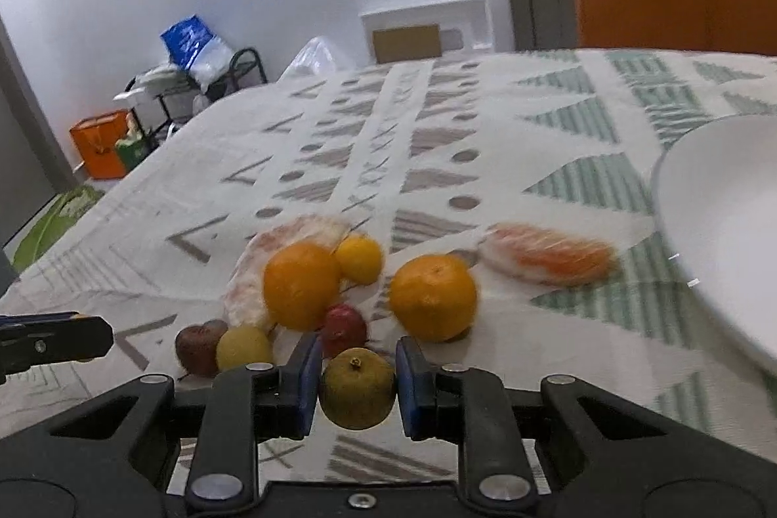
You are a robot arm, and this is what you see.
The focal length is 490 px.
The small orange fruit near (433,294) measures 3.8 centimetres across.
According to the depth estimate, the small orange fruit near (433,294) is 19.8 centimetres from the camera.
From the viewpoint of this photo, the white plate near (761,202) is 20.6 centimetres away.
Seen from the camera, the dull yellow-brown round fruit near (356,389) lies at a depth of 11.0 centimetres.
